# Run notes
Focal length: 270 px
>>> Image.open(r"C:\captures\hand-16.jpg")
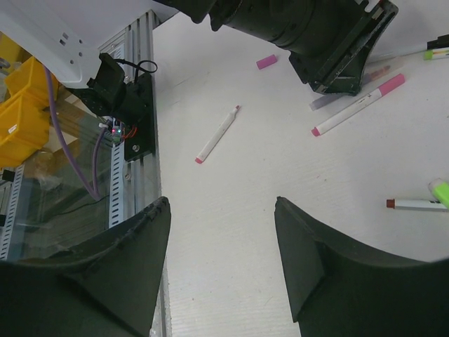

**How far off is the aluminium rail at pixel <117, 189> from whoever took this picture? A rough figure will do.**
517 mm

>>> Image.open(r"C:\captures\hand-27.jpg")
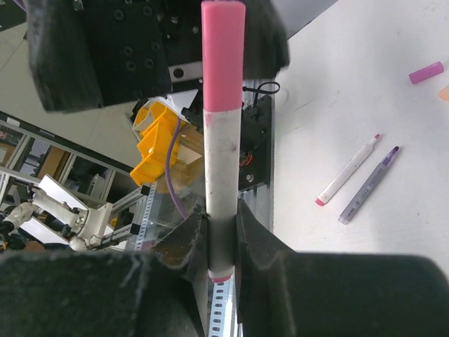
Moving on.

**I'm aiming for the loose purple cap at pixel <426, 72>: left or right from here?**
right

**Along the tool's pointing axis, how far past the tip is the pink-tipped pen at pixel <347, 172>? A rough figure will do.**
130 mm

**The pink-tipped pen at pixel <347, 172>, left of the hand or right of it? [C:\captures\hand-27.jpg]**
right

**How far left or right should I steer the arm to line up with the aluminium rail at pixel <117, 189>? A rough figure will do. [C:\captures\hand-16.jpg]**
left 203 mm

